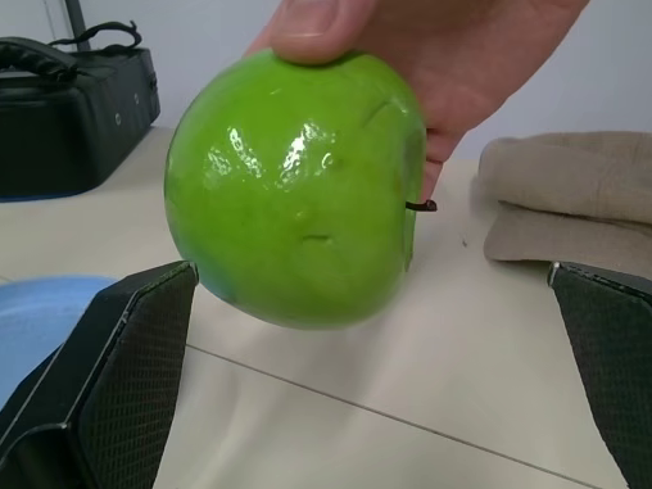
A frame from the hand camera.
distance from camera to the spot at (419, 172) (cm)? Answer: 12.8
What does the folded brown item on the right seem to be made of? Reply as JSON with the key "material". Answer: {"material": "fabric"}
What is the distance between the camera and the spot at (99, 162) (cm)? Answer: 55.4
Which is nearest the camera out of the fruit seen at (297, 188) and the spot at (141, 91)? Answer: fruit seen at (297, 188)
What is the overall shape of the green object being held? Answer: Roughly round
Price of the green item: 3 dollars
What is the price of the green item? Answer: 3 dollars
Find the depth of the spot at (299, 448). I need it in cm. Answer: 23.7
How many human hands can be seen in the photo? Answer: One hand
